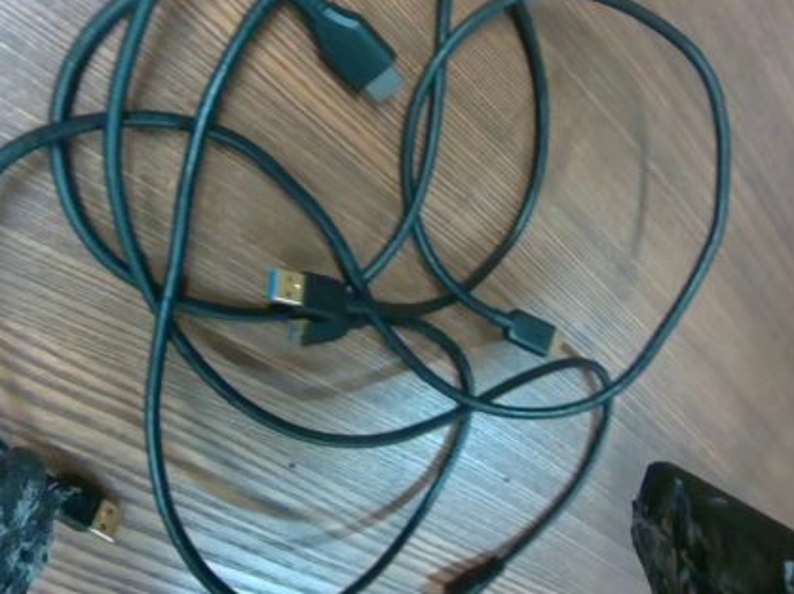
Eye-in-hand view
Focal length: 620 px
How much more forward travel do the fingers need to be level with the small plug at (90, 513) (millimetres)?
91mm.
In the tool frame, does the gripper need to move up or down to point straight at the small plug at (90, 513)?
Down.
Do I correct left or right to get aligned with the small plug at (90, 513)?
Left.
